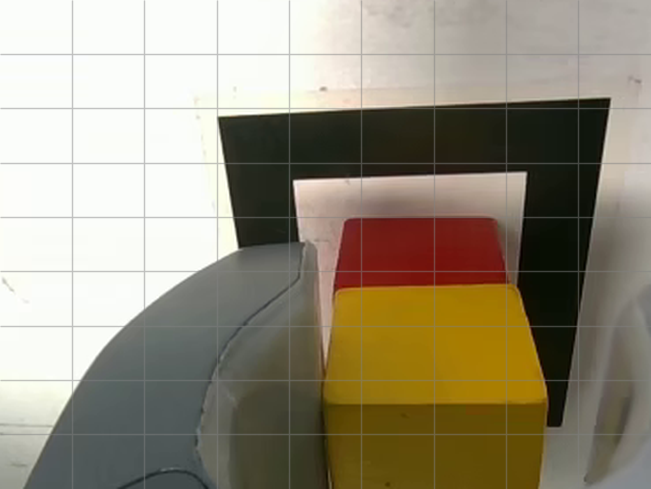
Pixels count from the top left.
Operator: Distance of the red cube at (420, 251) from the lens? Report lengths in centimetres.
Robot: 17.1 centimeters
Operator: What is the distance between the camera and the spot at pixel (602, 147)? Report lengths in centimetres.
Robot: 17.7 centimeters
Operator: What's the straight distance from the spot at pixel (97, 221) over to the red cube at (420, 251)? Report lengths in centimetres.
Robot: 9.5 centimeters
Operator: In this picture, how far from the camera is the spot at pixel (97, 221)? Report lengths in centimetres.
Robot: 20.1 centimeters
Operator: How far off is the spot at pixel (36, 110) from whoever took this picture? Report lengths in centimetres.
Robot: 18.7 centimeters
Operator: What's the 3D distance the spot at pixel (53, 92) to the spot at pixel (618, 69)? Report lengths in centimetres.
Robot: 14.1 centimeters
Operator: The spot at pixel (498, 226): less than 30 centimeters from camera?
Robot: Yep
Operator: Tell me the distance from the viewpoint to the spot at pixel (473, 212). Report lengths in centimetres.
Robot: 18.8 centimeters
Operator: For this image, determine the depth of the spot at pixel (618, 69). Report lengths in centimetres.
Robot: 16.8 centimeters
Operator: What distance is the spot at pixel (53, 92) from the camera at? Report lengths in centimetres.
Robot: 18.4 centimeters
